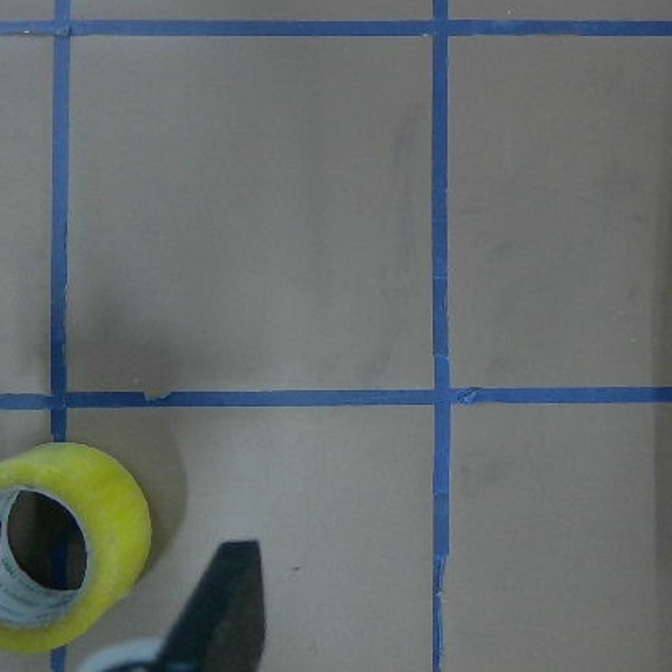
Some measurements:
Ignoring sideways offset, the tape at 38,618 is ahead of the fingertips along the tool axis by 26.7 centimeters.
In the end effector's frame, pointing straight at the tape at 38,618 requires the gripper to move down.
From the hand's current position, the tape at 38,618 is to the left.
